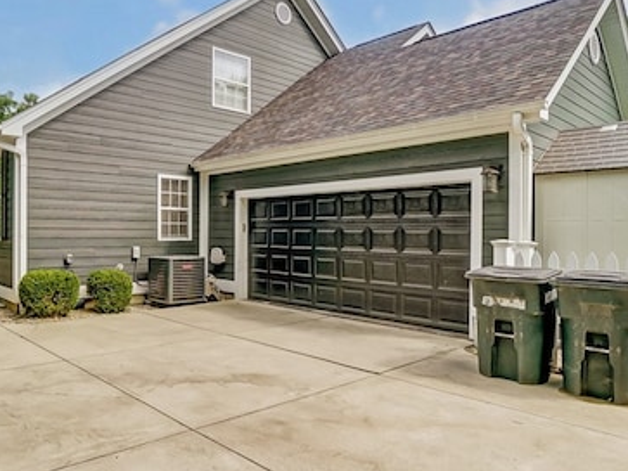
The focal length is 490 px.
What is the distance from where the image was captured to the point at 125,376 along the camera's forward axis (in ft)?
14.8

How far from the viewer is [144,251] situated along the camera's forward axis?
30.2 feet

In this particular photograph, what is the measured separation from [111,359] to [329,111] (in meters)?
5.81

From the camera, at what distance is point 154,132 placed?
9360mm

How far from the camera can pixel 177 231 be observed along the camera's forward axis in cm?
978

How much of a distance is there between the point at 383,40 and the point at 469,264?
24.3 ft

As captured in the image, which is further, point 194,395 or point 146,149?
point 146,149

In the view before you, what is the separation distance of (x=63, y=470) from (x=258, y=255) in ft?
22.2

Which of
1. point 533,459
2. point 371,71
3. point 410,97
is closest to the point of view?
point 533,459

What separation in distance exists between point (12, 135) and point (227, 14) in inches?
206

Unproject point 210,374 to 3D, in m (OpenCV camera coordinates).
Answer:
(-1.02, 1.34, 4.64)

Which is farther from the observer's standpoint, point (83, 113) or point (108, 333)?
point (83, 113)

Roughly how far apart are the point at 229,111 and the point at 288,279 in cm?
421

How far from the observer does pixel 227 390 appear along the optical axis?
13.8 ft

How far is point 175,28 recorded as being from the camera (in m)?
9.47

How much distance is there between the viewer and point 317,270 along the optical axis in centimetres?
833

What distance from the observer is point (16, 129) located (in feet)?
24.7

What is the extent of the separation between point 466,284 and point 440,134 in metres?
2.02

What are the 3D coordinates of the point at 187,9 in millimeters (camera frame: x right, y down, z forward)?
(-6172, -10925, 22928)

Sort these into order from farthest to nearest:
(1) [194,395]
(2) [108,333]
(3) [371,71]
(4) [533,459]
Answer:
(3) [371,71] > (2) [108,333] > (1) [194,395] > (4) [533,459]

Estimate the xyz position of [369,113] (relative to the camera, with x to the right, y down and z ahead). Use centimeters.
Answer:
(86, -198, 798)

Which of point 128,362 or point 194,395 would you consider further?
point 128,362

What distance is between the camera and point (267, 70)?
37.6 feet
